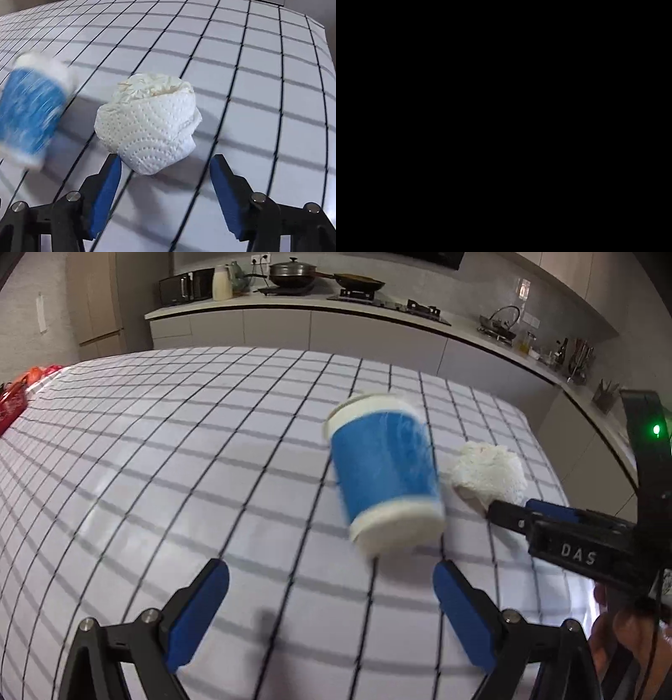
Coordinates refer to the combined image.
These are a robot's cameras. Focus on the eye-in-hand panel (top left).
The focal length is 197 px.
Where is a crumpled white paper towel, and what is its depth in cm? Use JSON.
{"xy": [147, 118], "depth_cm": 10.6}
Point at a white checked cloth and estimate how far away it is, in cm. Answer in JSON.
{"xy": [258, 65], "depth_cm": 16.9}
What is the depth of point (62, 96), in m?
0.139
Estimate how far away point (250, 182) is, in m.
0.112
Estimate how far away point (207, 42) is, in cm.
19.8
